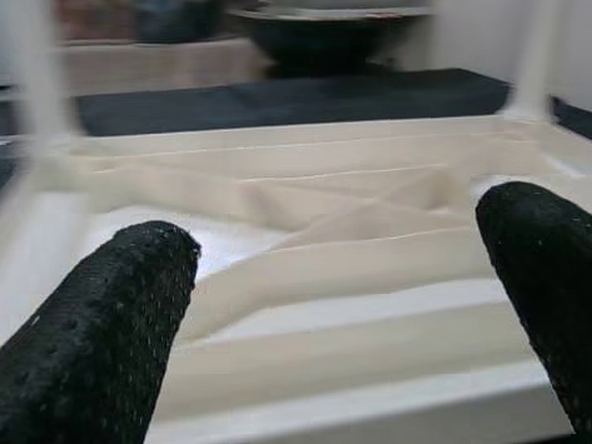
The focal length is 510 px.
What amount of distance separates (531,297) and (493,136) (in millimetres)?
408

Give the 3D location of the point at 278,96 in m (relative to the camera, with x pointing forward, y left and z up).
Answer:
(0.759, 0.026, 0.189)

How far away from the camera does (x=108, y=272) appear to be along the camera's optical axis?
7.7 cm

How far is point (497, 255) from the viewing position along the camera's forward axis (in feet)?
0.319

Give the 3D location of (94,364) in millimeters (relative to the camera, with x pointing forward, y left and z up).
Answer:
(64, 24, -17)

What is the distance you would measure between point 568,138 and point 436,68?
1.913 ft

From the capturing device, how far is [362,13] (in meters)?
0.902

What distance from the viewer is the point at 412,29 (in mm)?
999

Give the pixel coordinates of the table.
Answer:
(323, 194)

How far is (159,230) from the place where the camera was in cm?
9.5

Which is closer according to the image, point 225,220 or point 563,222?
point 563,222

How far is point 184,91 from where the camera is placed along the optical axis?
79.1 cm

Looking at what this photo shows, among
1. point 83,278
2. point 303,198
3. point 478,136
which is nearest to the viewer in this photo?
point 83,278

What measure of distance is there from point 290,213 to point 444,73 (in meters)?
0.645

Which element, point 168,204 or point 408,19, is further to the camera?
point 408,19

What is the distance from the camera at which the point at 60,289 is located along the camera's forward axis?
74mm

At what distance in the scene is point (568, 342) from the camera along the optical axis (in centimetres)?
7.5

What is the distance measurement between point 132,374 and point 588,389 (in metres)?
0.064
